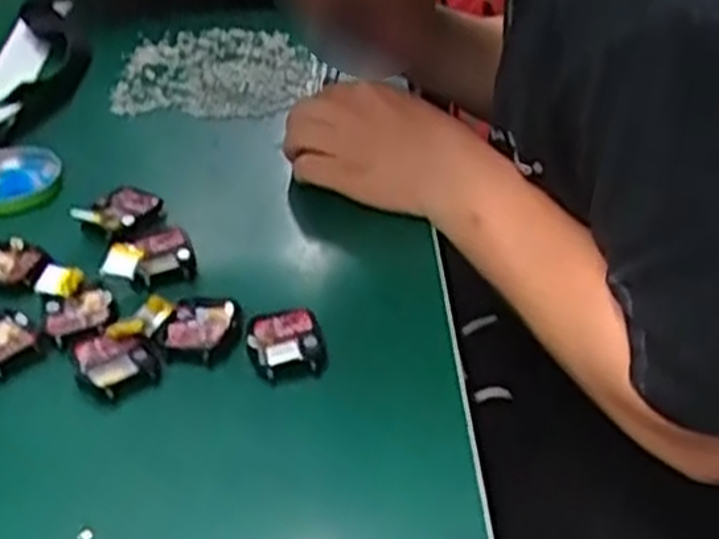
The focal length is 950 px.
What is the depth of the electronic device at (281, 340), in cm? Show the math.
Edge pixels: (246, 345), (325, 345)
Actual size ≈ 4.2 cm
Size in the image = 325 − 246 = 79 px
Depth = focal length × actual size / size in the image = 950 × 4.2 / 79 = 50.5 cm
